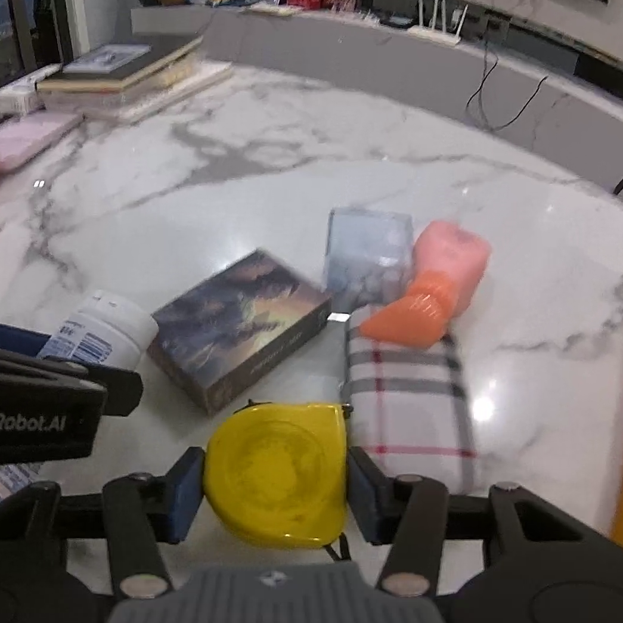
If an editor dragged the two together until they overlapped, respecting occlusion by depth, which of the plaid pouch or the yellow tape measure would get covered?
the plaid pouch

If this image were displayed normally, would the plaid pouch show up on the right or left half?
right

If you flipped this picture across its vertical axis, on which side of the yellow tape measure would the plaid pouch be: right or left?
left

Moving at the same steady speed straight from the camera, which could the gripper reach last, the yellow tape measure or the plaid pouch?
the plaid pouch

